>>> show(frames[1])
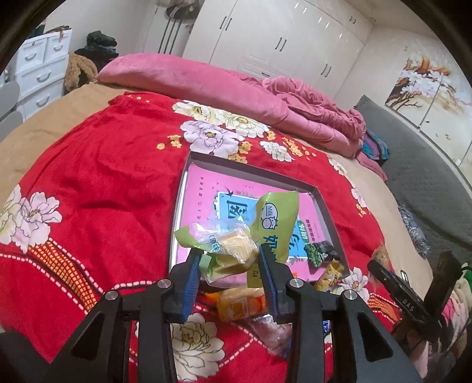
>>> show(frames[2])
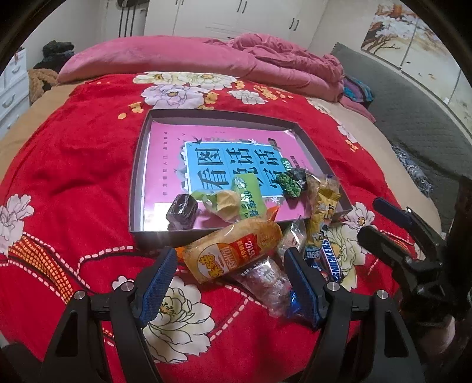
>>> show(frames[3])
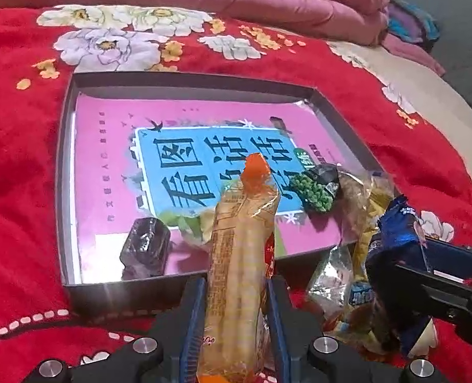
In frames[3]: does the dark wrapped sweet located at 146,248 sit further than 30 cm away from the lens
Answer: No
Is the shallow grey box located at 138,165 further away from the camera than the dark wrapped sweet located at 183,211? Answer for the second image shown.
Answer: Yes
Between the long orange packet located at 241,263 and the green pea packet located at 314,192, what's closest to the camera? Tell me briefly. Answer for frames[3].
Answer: The long orange packet sits closer.
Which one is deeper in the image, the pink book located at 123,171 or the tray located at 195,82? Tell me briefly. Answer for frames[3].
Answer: That would be the tray.
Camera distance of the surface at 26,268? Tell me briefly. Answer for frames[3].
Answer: Estimated at 16.1 cm.
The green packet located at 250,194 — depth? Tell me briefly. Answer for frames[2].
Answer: Roughly 21.8 cm.
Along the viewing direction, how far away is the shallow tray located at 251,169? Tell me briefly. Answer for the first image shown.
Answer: The shallow tray located at 251,169 sits about 36.1 cm away.
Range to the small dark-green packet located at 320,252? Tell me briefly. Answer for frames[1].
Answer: The camera is 27.9 cm from the small dark-green packet located at 320,252.
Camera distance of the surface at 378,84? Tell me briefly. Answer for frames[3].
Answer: About 56.5 cm from the camera.
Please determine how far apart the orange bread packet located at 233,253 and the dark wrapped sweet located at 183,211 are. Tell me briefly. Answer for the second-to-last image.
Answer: Approximately 6.5 cm.
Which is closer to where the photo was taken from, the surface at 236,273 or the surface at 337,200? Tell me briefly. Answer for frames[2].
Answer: That's the surface at 236,273.
